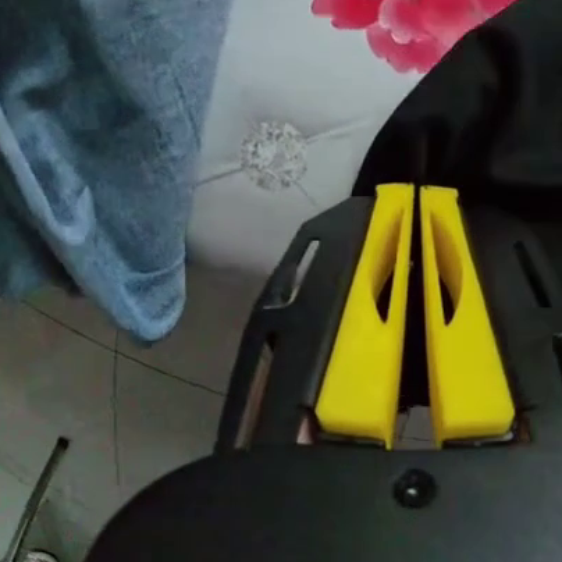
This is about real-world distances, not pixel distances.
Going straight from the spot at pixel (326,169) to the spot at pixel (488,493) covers 18.1 cm.
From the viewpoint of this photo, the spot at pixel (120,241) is 22.6 cm away.
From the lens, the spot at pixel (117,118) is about 18.3 cm away.
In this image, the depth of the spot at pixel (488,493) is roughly 4.8 cm.
